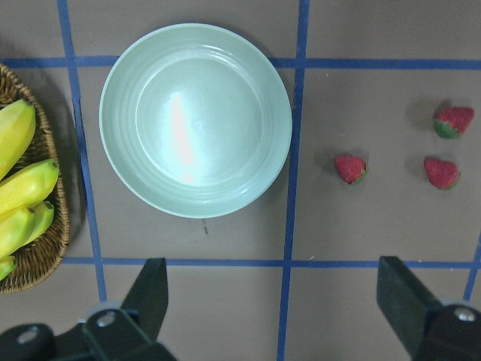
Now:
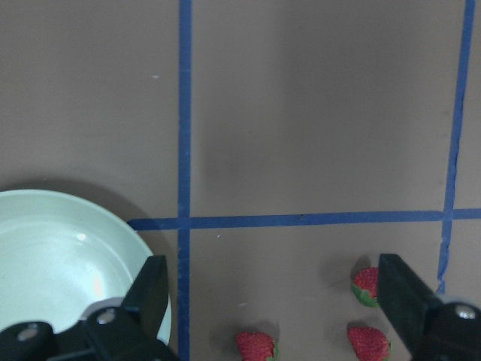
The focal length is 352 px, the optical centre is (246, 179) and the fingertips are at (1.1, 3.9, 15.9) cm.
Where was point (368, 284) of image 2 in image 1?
[450, 118]
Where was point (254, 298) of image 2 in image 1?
[351, 129]
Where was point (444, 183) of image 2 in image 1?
out of view
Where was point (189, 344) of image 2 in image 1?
[298, 162]
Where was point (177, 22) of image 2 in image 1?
out of view
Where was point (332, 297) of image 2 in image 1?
[415, 133]
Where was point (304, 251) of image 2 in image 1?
[396, 92]
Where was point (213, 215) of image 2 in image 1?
[323, 57]
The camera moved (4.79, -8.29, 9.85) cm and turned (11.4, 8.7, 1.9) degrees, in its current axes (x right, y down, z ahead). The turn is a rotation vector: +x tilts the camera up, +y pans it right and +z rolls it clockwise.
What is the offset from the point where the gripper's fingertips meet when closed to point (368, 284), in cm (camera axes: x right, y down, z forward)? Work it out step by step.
In image 1: (450, 118)
Lens distortion: small
Corrected for the turn = (450, 118) rotated by (-11.4, -8.7, -1.9) degrees = (381, 185)
Shift in y = 185 - 284 = -99 px
Pixels from centre = 185 - 179 = 6 px
Depth = (focal length * move down - pixels from centre * move ahead) / shift = (352 * (-8.29) - 6 * 9.85) / (-99) = (-2918.08 - 59.1) / (-99) = -2977.18 / (-99) = 30.1 cm
Right of the camera = (x - centre x) * depth / focal length = (368 - 246) * 30.1 / 352 = 10.4 cm
Down from the camera = (y - centre y) * depth / focal length = (284 - 179) * 30.1 / 352 = 9.0 cm
Offset = (right, down, depth) - fingertips = (10.4, 9.0, 30.1) - (1.1, 3.9, 15.9) = (9.3, 5.1, 14.2) cm
Between the fingers? no
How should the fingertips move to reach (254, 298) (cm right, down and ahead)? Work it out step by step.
In image 1: (351, 129)
Lens distortion: small
Corrected for the turn = (351, 129) rotated by (-11.4, -8.7, -1.9) degrees = (294, 198)
Shift in y = 198 - 298 = -100 px
Pixels from centre = 198 - 179 = 19 px
Depth = (focal length * move down - pixels from centre * move ahead) / shift = (352 * (-8.29) - 19 * 9.85) / (-100) = (-2918.08 - 187.15) / (-100) = -3105.23 / (-100) = 31.1 cm
Right of the camera = (x - centre x) * depth / focal length = (254 - 246) * 31.1 / 352 = 0.7 cm
Down from the camera = (y - centre y) * depth / focal length = (298 - 179) * 31.1 / 352 = 10.5 cm
Offset = (right, down, depth) - fingertips = (0.7, 10.5, 31.1) - (1.1, 3.9, 15.9) = (-0.4, 6.6, 15.2) cm
Between the fingers? no
